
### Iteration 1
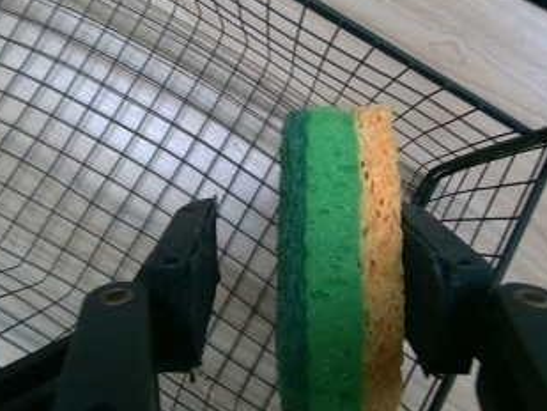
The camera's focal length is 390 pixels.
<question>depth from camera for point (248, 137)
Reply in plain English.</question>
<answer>18.9cm from the camera.</answer>
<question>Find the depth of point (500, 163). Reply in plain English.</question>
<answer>It's 19.8cm away.</answer>

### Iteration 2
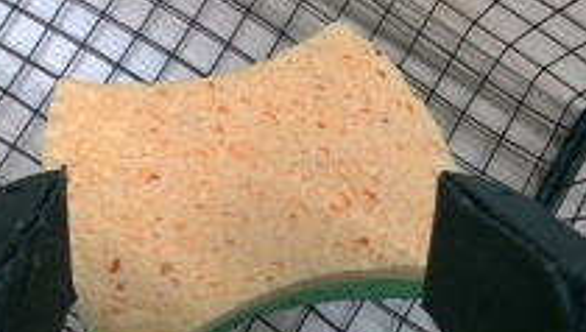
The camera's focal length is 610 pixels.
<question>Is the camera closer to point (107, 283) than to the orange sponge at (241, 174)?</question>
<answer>yes</answer>
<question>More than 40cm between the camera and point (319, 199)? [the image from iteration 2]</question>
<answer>no</answer>
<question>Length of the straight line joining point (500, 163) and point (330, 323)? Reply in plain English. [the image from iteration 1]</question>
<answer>roughly 17.0cm</answer>
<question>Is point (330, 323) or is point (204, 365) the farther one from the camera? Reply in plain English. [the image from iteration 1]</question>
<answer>Point (204, 365), by depth.</answer>
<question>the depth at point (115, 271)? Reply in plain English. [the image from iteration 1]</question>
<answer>Around 17.8cm.</answer>
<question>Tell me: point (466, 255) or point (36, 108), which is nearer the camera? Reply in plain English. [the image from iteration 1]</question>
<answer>Closer: point (466, 255)</answer>
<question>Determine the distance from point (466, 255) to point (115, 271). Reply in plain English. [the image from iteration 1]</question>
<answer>I'd say 15.3cm.</answer>
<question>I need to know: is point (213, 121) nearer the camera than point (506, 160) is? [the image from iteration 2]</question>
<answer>yes</answer>
